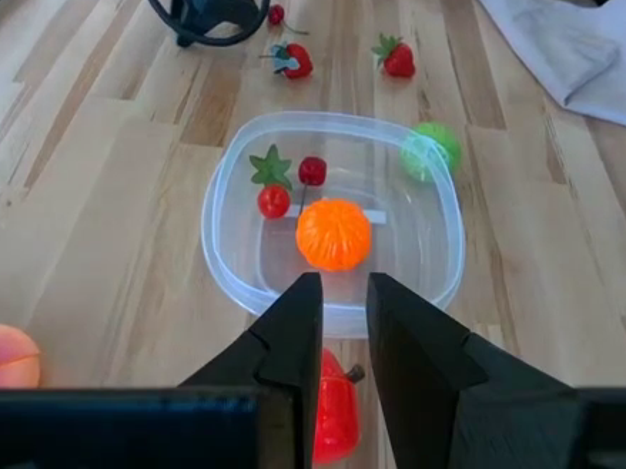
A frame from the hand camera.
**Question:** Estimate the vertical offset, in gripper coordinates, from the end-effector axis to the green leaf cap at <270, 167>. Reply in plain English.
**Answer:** The TCP, moving up or down in the gripper frame to center on the green leaf cap at <270, 167>, needs to go 0.035 m down.

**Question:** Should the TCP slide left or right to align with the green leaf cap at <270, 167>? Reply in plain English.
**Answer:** Relative to my fingers, the green leaf cap at <270, 167> is on my left.

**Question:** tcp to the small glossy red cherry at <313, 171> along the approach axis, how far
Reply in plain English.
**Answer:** In the pointing direction, the distance still to close between the jaws and the small glossy red cherry at <313, 171> is 0.257 m.

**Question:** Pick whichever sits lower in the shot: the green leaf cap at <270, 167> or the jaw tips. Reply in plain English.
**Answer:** The jaw tips are lower in the shot.

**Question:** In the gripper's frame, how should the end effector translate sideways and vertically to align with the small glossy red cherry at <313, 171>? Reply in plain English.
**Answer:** Aligning the claw with the small glossy red cherry at <313, 171> in the end effector's frame takes 0.009 m to the left and 0.035 m down.

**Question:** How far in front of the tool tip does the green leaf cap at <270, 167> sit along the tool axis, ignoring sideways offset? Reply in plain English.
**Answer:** The axial distance from the jaws to the green leaf cap at <270, 167> is 0.270 m.

